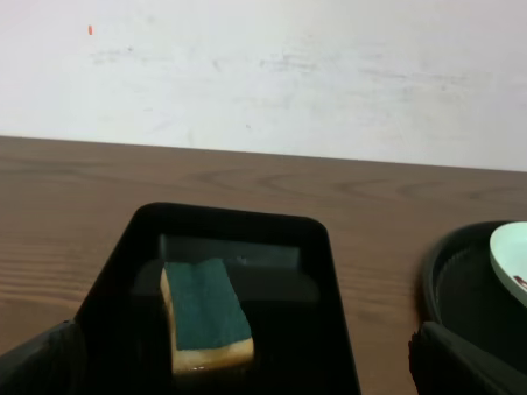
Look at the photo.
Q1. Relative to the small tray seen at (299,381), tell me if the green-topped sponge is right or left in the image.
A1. left

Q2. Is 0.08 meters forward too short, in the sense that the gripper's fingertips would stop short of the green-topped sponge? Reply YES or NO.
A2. YES

